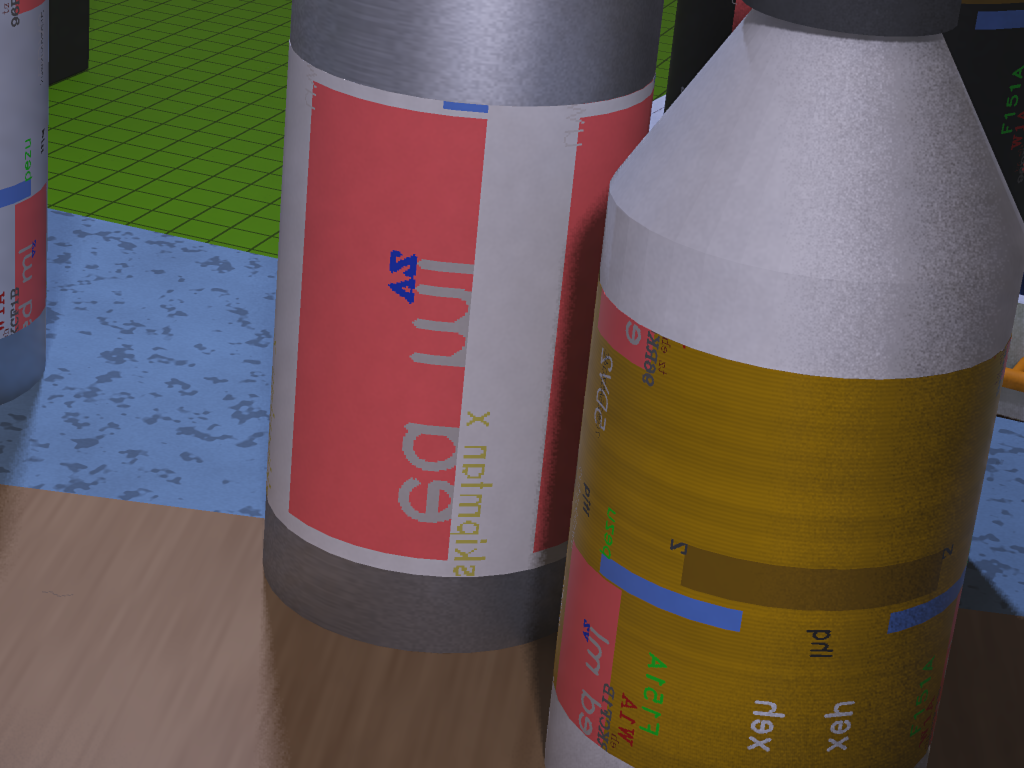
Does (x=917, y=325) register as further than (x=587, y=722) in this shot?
No

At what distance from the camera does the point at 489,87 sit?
0.34 metres

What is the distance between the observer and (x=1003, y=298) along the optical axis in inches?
11.75

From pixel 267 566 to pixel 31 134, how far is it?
10.9 cm

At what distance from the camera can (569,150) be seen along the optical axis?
13.58 inches

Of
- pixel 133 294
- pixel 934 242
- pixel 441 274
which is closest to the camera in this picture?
pixel 934 242

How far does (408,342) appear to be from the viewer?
0.35 meters

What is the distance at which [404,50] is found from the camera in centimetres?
33.6

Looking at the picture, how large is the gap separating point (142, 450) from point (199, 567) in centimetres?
5.1

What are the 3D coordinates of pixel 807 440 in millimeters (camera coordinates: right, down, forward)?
(40, 8, 294)

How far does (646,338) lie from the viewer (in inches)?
11.83

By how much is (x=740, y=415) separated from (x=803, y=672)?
0.04m

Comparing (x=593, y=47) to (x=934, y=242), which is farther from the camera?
(x=593, y=47)

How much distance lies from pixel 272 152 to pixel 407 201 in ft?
7.86

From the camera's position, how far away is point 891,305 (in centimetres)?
28.7

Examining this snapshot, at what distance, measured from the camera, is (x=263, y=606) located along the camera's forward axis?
385 millimetres

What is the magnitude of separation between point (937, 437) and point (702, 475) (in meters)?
0.03

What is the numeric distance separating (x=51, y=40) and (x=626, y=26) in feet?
8.60

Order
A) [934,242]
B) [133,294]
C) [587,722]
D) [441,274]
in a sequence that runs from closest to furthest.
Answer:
[934,242] → [587,722] → [441,274] → [133,294]

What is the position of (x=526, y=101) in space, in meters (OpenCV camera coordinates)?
(0.002, -0.044, 0.338)

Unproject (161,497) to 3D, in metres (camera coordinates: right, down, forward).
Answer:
(-0.068, 0.022, 0.421)

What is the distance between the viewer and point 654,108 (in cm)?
145.6
